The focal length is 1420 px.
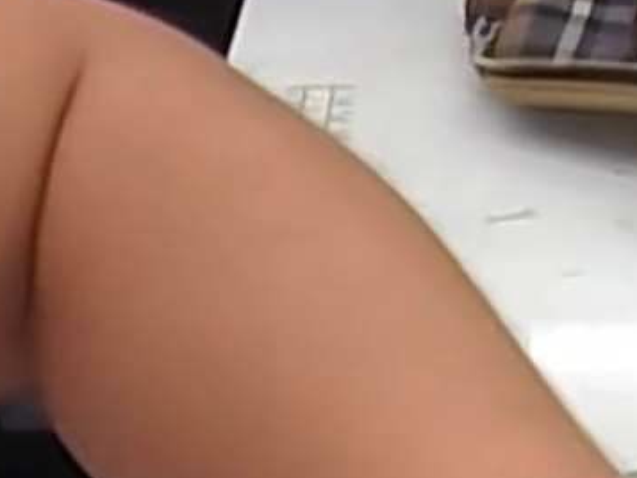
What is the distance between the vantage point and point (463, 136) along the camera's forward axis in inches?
18.00

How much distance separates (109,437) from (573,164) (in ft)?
0.638

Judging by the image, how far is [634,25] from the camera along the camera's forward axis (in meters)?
0.431

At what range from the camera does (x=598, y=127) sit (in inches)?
17.07

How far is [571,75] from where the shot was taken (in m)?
0.428

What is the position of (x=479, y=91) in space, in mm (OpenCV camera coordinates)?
(53, -49, 468)

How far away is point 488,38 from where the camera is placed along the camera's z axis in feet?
1.522

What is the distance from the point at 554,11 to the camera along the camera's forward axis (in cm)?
44.9

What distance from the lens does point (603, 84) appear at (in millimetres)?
424

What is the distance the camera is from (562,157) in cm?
43.9

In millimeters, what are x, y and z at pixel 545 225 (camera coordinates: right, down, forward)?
(67, -4, 415)

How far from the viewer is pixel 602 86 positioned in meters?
0.424

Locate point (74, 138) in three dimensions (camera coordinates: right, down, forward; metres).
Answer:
(-0.047, -0.020, 0.288)
